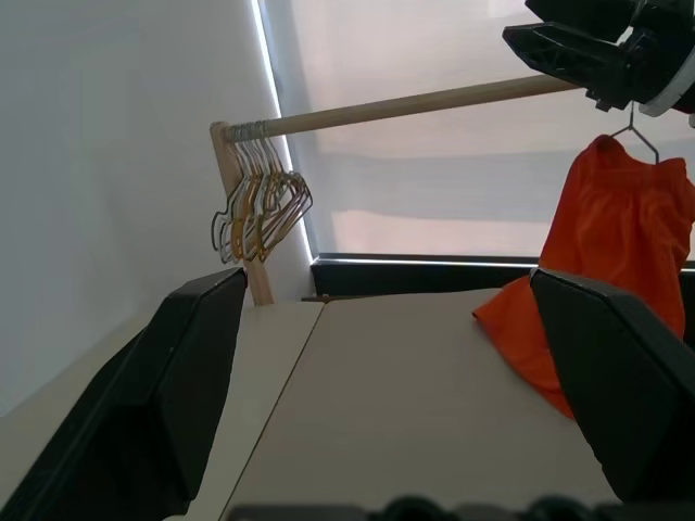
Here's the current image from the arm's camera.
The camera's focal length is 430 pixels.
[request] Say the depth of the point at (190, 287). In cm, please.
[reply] Looks like 8.5 centimeters.
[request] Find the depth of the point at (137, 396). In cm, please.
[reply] Depth: 6.0 centimeters.
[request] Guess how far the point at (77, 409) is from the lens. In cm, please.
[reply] 6.0 centimeters, roughly.
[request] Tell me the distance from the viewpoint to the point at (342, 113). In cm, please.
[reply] That's 66.4 centimeters.
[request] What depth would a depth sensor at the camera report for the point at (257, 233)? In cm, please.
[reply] Close to 66.3 centimeters.
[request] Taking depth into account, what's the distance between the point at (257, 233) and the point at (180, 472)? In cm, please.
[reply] Close to 61.1 centimeters.
